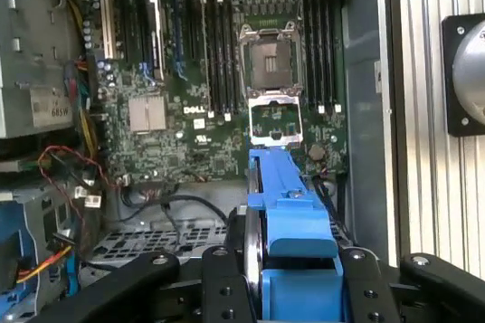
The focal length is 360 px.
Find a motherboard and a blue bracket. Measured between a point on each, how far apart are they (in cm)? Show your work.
Motherboard: at (192, 34), depth ≈ 43.9 cm
Blue bracket: at (299, 232), depth ≈ 9.3 cm
Difference in the image plane ≈ 15.8 cm
Depth difference = 43.9 − 9.3 = 34.6 cm
Total distance = √(difference in the image plane² + depth difference²) = √(15.8² + 34.6²) = 38.0 cm
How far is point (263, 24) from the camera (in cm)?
44.3
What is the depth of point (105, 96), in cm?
44.7
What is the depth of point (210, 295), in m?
0.081
